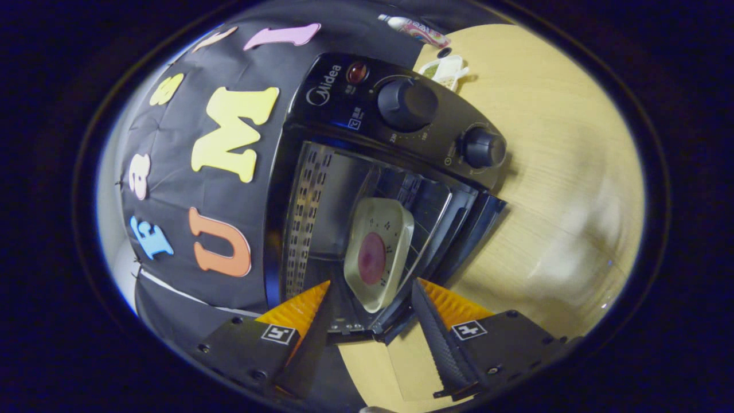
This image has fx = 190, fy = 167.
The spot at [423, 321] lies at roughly 101 mm from the camera.
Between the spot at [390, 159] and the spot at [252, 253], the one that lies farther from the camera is the spot at [252, 253].
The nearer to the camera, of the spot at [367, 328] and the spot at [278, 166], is the spot at [278, 166].
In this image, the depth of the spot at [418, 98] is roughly 76 mm.
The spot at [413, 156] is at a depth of 107 mm.
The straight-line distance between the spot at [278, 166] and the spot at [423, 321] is 143 mm.
